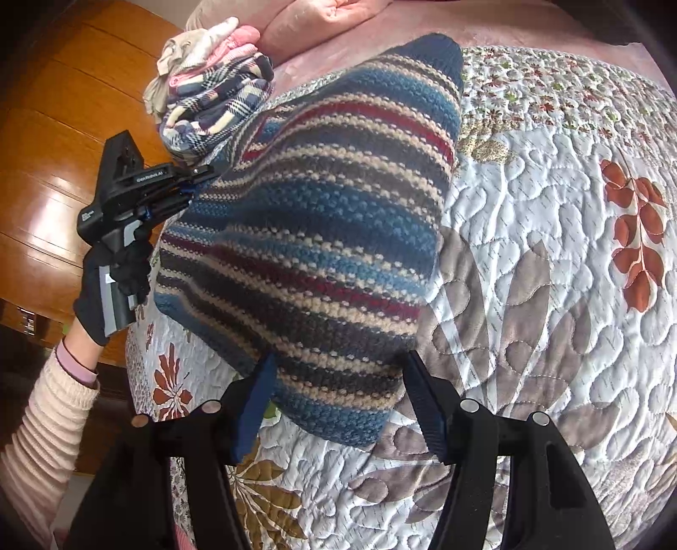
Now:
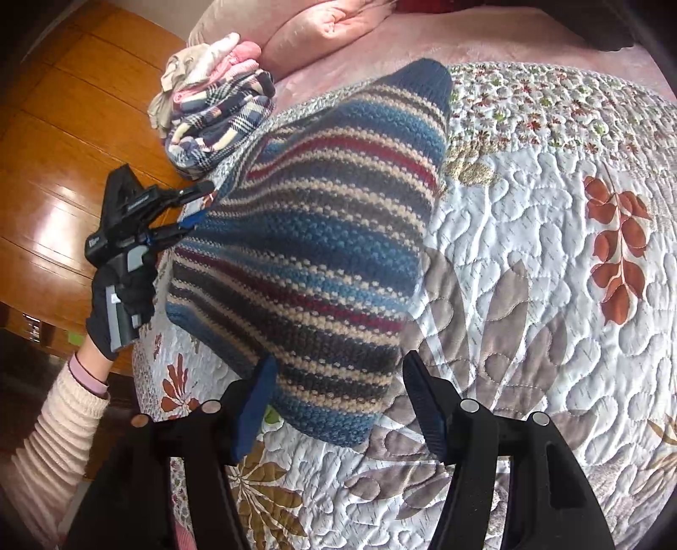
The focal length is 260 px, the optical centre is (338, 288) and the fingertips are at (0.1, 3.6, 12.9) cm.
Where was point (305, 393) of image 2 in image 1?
[313, 389]
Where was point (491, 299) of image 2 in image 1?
[511, 281]
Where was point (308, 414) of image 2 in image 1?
[317, 413]
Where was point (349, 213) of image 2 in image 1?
[366, 183]
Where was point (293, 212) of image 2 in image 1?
[300, 181]
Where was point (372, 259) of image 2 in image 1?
[395, 235]
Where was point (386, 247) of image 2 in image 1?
[408, 223]
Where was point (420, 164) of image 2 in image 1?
[439, 137]
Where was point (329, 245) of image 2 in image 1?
[345, 218]
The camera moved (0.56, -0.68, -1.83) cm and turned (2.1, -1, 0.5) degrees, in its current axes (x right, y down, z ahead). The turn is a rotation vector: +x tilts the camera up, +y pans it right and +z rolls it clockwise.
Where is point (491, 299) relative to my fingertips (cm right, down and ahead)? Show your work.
Same point in image 1: (511, 281)
Lens distortion: too large to triangulate
Estimated depth ≈ 14.0 cm
Right of the camera ≈ 9.4 cm
Down from the camera ≈ 0.7 cm
From the fingertips = (right, down, depth) - fingertips = (9.4, 0.7, 14.0) - (0.1, 3.6, 12.9) = (9.3, -2.9, 1.1) cm
If I closed now, would that point be between the fingertips? no
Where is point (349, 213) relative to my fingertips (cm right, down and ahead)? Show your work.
Same point in image 1: (366, 183)
Lens distortion: too large to triangulate
Estimated depth ≈ 13.4 cm
Right of the camera ≈ 0.5 cm
Down from the camera ≈ -4.0 cm
From the fingertips = (right, down, depth) - fingertips = (0.5, -4.0, 13.4) - (0.1, 3.6, 12.9) = (0.4, -7.6, 0.5) cm
If I closed now, would that point be between the fingertips? no
